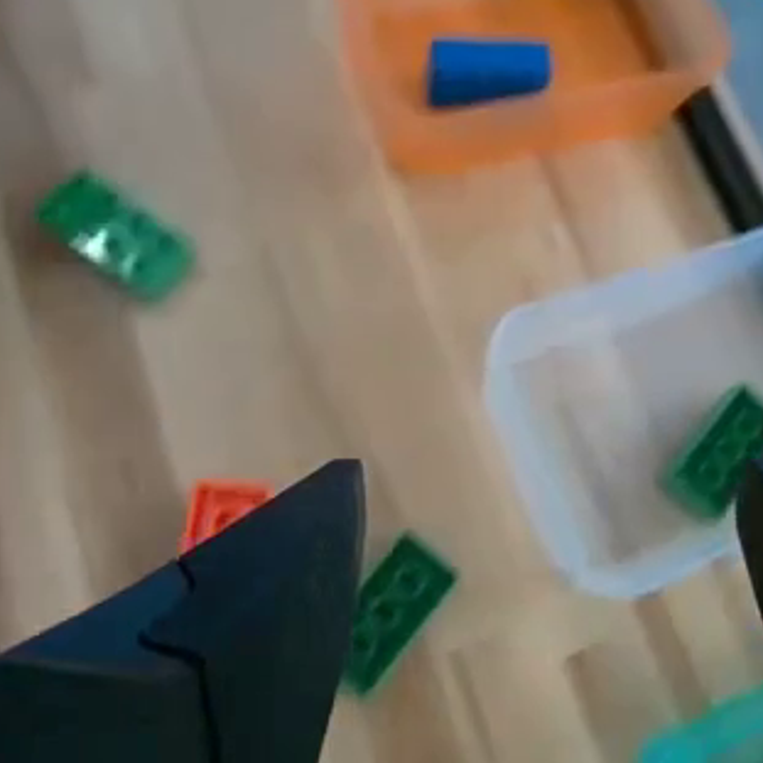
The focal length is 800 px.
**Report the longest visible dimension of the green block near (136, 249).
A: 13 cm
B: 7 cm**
B: 7 cm

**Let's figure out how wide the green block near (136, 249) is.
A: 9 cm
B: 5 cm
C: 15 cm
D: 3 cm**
D: 3 cm

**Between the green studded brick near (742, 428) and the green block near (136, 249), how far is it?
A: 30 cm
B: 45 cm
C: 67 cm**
A: 30 cm

